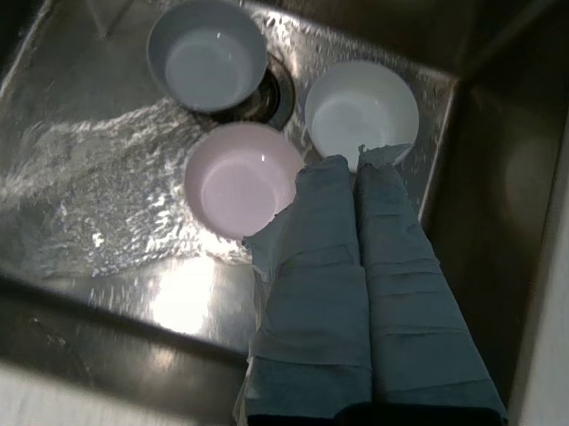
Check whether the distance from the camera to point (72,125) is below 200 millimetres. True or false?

False.

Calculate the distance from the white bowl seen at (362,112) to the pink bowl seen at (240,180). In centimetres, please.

Approximately 15.7 centimetres.

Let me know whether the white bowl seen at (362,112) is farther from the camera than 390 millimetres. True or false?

True.

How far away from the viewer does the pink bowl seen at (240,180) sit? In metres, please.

That's 0.505 metres.

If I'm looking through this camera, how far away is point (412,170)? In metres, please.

Its depth is about 0.529 metres.

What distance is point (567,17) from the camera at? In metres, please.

0.367 metres.

